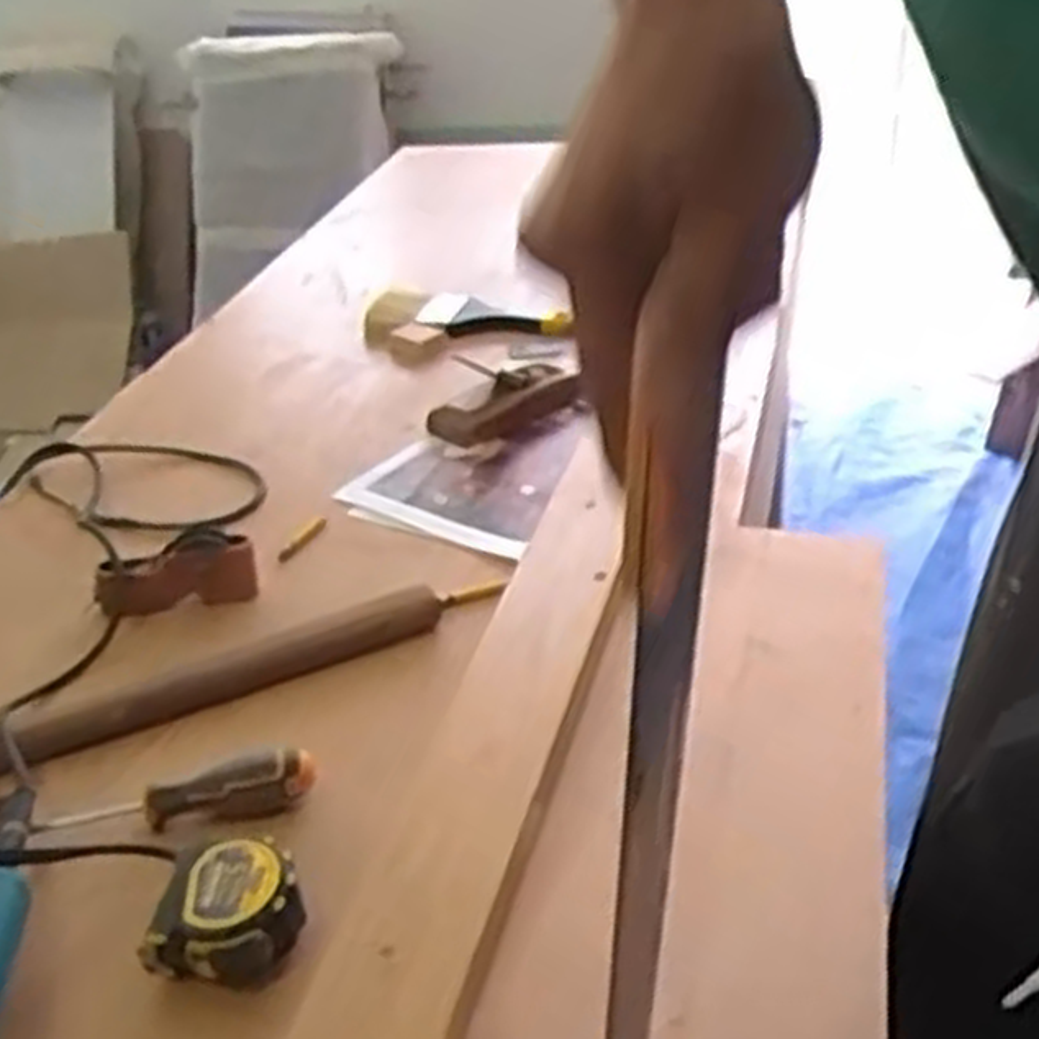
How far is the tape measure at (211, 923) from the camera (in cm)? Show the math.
Endpoints: (152, 919), (307, 919)
Real span ≈ 7.6 cm
Span in pixels = 307 − 152 = 155 px
Focal length ≈ 1290 px
Depth = focal length × real span ÷ span in pixels = 1290 × 7.6 ÷ 155 = 63.3 cm
